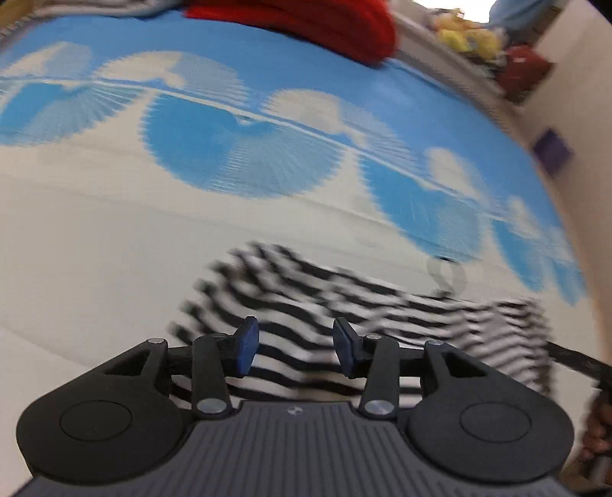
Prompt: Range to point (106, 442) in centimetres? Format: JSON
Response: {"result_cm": 4.0}

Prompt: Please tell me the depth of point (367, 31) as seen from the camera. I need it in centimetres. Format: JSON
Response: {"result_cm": 53.9}

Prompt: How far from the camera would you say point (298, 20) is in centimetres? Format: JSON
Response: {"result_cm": 53.4}

